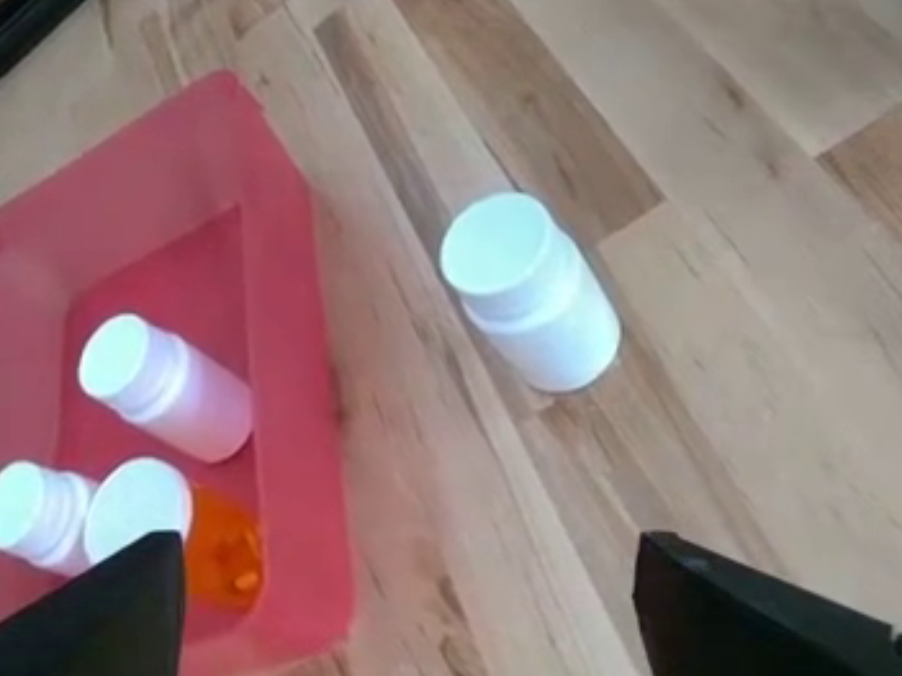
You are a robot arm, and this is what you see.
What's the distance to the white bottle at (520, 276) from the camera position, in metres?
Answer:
0.242 m
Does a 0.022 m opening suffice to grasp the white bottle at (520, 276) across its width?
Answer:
no
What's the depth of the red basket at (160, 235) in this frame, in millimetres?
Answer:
447 mm
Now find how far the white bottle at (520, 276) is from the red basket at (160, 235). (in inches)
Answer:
10.2 in
